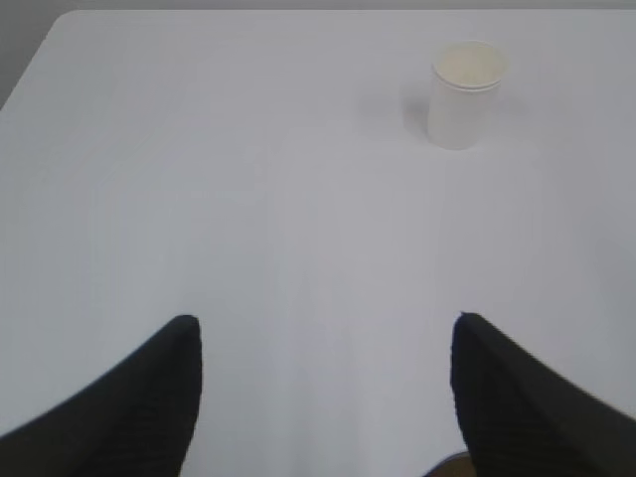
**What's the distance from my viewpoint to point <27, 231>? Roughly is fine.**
18 inches

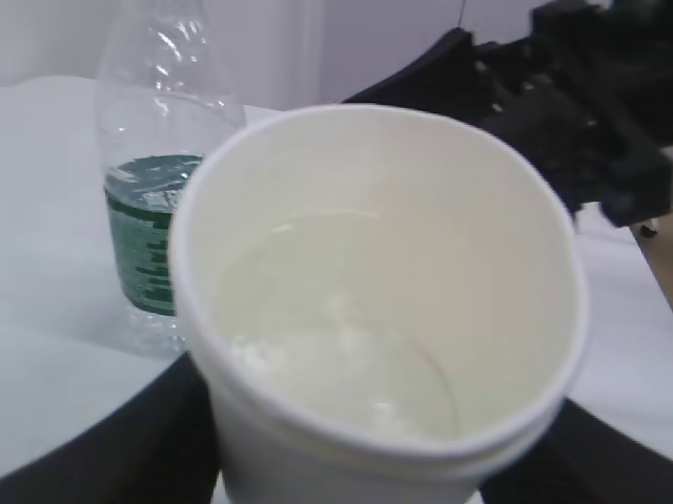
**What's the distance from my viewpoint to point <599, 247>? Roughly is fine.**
14 inches

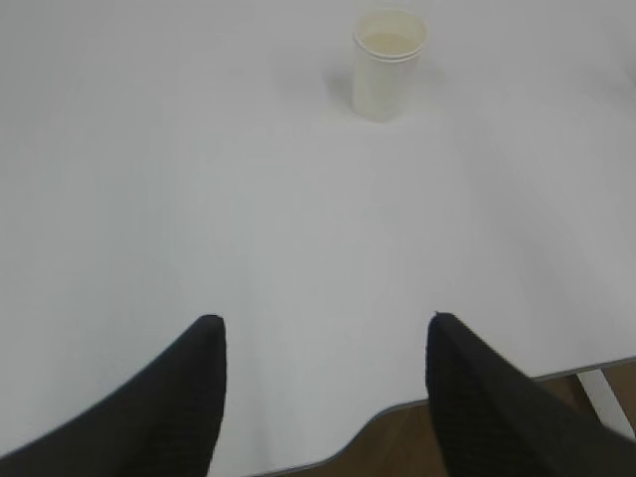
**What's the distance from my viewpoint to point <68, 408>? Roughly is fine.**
13 inches

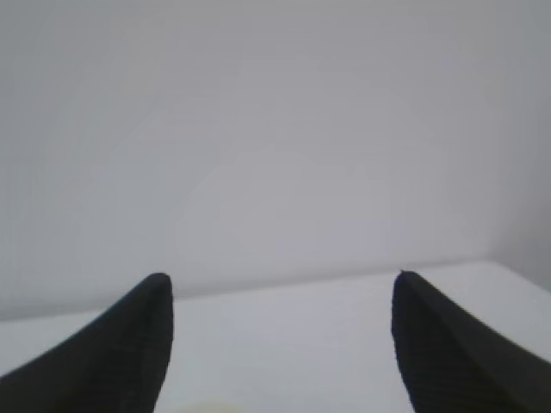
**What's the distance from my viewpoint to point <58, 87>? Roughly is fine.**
15 inches

